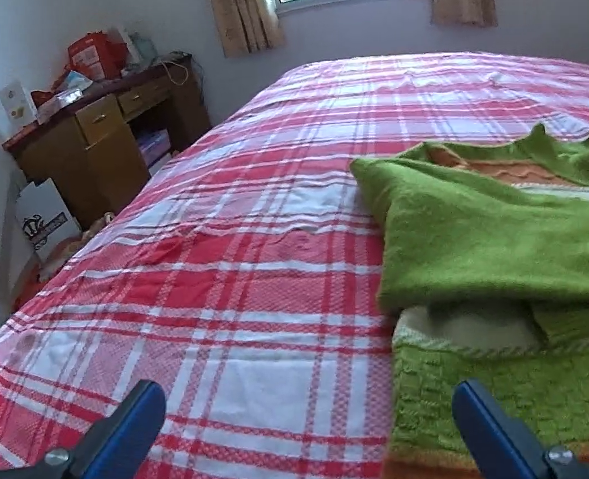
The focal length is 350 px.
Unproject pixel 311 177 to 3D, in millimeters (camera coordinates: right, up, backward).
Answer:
(15, 55, -305)

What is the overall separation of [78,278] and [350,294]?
232mm

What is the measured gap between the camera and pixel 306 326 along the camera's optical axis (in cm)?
16.7

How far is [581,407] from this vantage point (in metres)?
0.089

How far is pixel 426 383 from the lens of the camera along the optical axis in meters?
0.119

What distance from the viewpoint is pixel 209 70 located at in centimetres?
200.8

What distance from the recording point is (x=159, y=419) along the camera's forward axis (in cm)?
9.8

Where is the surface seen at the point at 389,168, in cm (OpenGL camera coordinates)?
(6.4, 4.9, -22.6)

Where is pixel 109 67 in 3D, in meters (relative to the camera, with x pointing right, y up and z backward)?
(-1.076, 1.042, -1.645)

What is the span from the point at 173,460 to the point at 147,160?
1.755 meters

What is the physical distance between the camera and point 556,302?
12.6 centimetres

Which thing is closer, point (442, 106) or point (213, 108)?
point (442, 106)

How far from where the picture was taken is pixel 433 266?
0.159 meters

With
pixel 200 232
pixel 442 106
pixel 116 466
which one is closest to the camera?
pixel 116 466

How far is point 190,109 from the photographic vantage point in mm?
1956

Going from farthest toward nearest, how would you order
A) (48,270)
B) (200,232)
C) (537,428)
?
(48,270) → (200,232) → (537,428)

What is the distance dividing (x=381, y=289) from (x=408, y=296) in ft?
0.049

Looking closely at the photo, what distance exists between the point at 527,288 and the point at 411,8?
81.09 inches

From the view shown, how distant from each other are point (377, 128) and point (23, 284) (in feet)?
5.402

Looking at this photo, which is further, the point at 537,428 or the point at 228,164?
the point at 228,164

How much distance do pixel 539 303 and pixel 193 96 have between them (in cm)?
219.9

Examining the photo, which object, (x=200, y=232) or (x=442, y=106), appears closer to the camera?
(x=200, y=232)

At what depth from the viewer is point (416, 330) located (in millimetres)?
138
